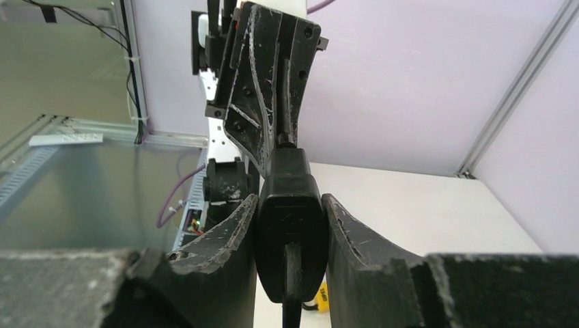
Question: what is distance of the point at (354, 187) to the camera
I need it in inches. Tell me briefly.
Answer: The distance between the lens and the point at (354, 187) is 31.0 in.

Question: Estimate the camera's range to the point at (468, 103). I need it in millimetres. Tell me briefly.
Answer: Along the camera's viewing axis, the point at (468, 103) is 847 mm out.

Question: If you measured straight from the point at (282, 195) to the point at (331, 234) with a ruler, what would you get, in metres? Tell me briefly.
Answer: The distance from the point at (282, 195) to the point at (331, 234) is 0.023 m.

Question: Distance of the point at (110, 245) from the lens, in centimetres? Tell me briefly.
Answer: The camera sees the point at (110, 245) at a depth of 52.9 cm.

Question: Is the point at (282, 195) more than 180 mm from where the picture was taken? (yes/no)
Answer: No

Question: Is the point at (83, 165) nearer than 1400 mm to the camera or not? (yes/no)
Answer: Yes

